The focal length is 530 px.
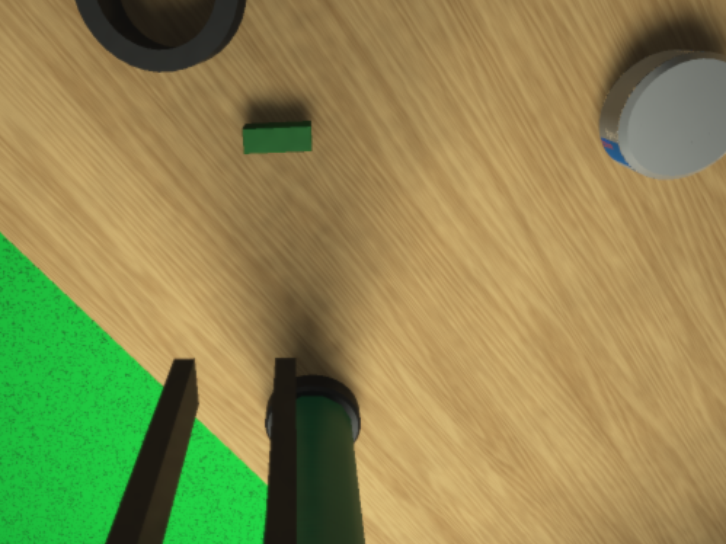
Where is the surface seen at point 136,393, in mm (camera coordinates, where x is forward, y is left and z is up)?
(1321, 593, -317)

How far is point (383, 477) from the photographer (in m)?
0.556

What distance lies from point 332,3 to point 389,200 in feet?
0.489

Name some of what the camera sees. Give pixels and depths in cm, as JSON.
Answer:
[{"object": "block", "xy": [277, 137], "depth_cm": 37.7}, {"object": "can", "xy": [675, 112], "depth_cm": 38.8}]

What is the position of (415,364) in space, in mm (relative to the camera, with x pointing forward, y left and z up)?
(499, -45, -84)

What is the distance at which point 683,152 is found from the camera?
40.0 centimetres

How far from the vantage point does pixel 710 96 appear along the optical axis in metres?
0.385

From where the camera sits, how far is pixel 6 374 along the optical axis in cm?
126.1

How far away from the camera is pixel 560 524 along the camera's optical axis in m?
0.603

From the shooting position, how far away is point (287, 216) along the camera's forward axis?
426mm

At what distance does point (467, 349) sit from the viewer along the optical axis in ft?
1.632

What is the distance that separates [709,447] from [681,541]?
131 mm

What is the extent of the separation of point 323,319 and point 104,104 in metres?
0.250

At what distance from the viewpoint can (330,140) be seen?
0.404 metres
